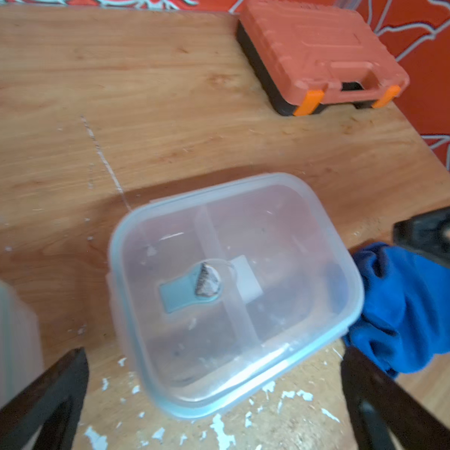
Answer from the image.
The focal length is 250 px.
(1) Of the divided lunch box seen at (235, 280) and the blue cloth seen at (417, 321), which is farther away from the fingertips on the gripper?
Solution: The blue cloth.
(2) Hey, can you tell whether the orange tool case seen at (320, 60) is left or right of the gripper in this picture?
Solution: Right.
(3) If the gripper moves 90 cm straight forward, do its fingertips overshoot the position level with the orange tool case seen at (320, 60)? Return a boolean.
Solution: True
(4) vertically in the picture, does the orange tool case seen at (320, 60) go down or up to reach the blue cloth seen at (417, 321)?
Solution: Down.
